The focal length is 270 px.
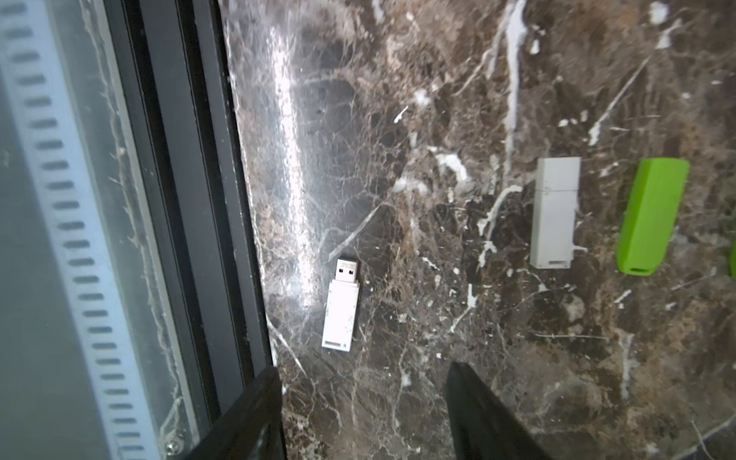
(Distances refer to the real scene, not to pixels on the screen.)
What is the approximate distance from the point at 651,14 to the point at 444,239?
0.142 m

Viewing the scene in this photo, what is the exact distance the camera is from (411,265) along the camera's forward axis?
0.161m

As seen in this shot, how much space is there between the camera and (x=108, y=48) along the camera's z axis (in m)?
0.143

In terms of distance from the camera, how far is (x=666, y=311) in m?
0.158

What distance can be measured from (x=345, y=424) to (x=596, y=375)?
0.164 m

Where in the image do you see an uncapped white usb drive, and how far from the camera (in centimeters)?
(341, 306), 16.0 centimeters

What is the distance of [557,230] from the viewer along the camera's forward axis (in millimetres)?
145

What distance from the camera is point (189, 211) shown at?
16.0cm

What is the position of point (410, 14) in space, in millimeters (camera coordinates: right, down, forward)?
(22, -102, 135)

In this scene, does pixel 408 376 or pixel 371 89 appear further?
pixel 408 376

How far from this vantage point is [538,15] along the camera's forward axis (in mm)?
132

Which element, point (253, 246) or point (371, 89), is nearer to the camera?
point (371, 89)

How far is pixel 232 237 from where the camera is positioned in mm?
163

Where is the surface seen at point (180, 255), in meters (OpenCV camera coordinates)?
(-0.117, 0.015, 0.166)

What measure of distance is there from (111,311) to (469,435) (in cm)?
21.9

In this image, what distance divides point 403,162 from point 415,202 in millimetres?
22

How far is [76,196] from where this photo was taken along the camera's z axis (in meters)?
0.160

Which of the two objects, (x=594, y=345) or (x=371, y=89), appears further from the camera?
(x=594, y=345)
